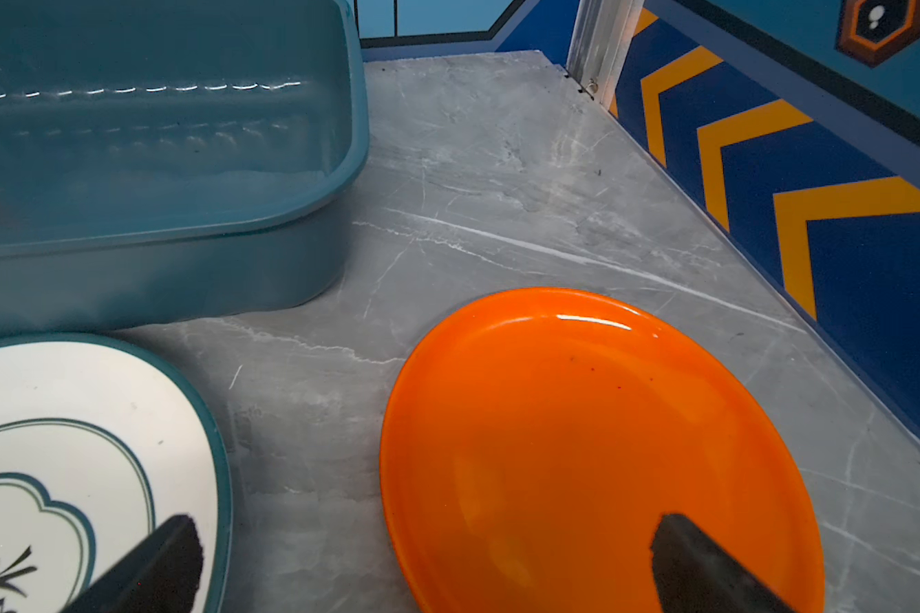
Is the bin located at <65, 259> out of reach for the gripper fingertips if they can only go 31cm in a straight line? Return JSON.
Answer:
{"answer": false}
Is the bin located at <65, 259> located up or down from the orange plate located at <565, 445>, as seen in the picture? Return JSON.
Answer:
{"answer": "up"}
Would you say my fingertips are to the right of the orange plate located at <565, 445>? Return JSON.
Answer:
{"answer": false}
